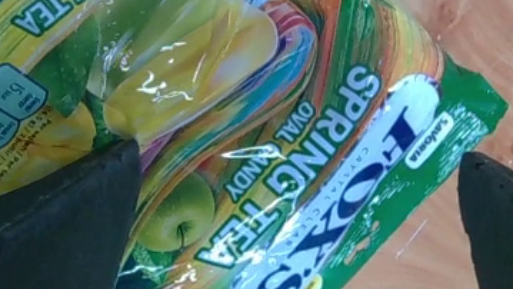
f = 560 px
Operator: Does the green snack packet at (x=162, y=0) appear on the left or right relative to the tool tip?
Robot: left
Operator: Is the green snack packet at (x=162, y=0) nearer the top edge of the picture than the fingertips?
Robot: yes
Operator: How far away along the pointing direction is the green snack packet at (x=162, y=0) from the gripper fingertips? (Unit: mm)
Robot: about 13mm
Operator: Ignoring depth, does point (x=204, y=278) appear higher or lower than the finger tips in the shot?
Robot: lower
